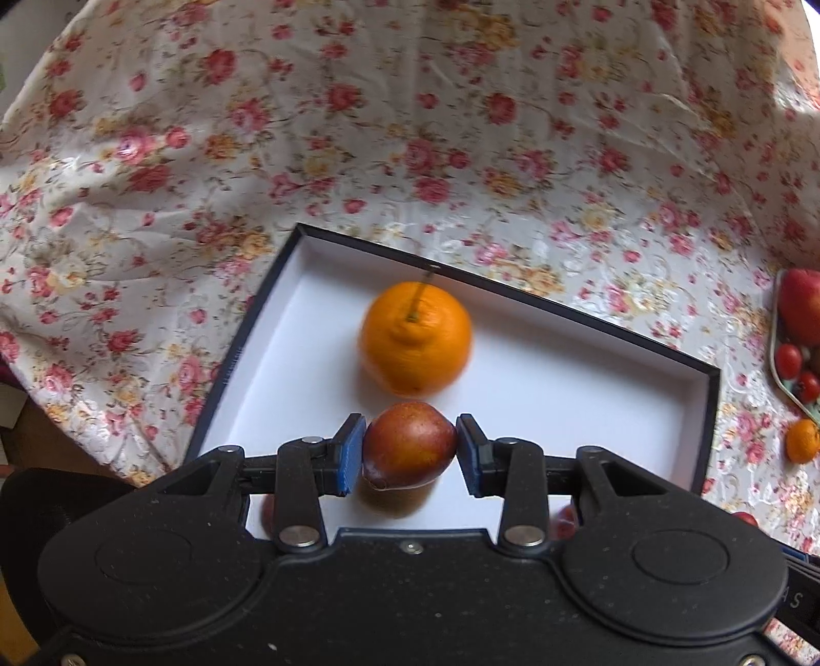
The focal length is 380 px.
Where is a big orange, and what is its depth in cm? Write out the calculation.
Location: (416, 331)
Edges: (390, 391), (441, 288)
Apparent size = √((441 - 390)² + (391 - 288)²) = 115 px
Actual size ≈ 6.4 cm
Depth = focal length · actual size / apparent size = 380 · 6.4 / 115 = 21.1 cm
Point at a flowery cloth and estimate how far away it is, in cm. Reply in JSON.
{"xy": [619, 160], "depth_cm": 27.3}
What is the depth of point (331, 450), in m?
0.108
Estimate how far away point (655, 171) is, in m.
0.272
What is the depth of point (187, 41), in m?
0.146
